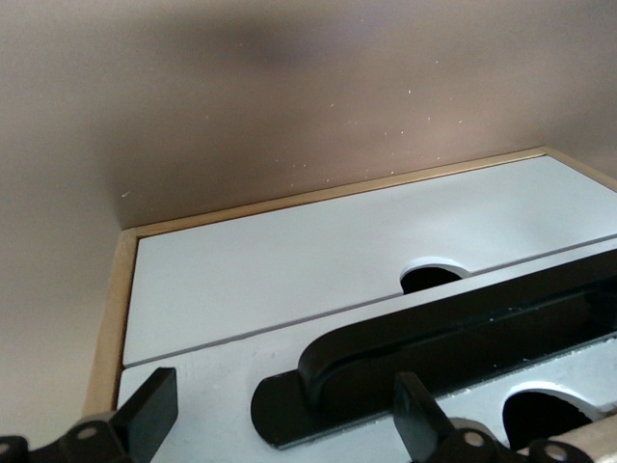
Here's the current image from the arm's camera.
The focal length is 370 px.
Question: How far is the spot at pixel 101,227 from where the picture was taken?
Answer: 9.7 in.

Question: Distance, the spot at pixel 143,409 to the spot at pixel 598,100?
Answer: 15.2 in.

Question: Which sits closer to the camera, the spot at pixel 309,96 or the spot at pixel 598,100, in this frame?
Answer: The spot at pixel 309,96.

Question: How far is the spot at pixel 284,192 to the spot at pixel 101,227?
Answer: 4.9 in.

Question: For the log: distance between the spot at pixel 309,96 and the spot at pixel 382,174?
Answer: 3.4 in.

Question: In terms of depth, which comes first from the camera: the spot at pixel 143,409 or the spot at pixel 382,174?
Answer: The spot at pixel 143,409.

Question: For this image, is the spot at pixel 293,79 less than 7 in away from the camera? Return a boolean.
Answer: False

